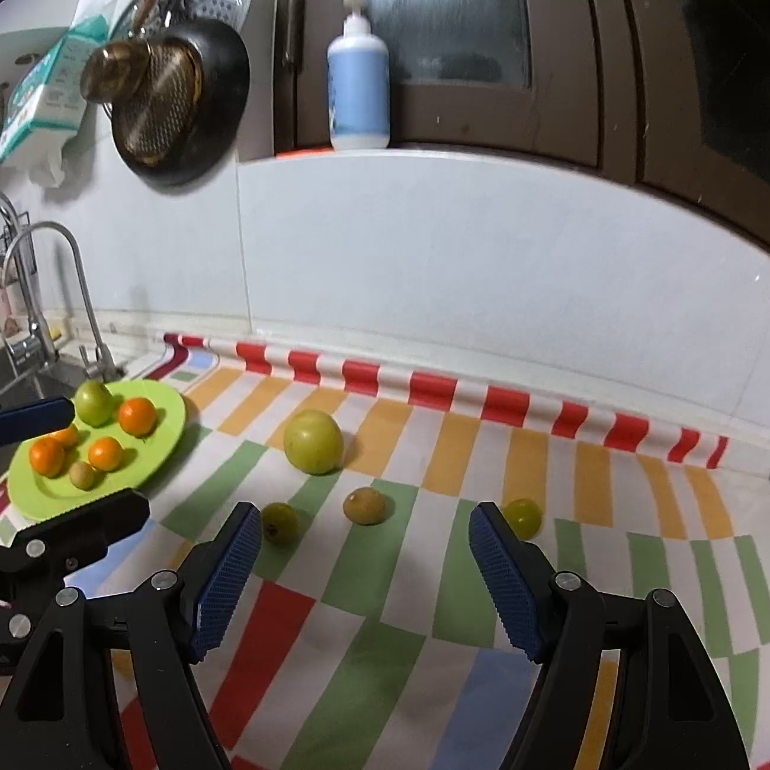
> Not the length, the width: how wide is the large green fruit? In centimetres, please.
4.9cm
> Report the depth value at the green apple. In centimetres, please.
31.1cm
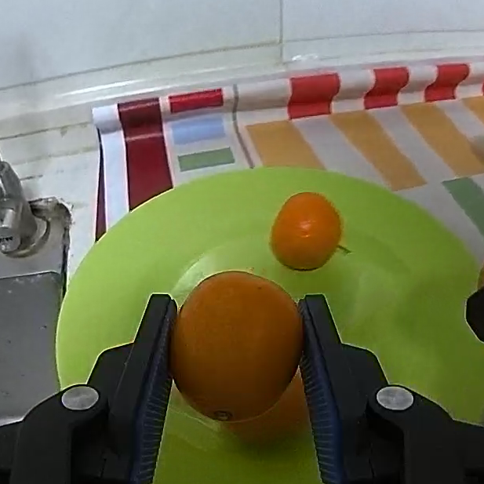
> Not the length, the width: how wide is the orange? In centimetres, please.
2.8cm
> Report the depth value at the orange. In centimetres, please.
9.6cm
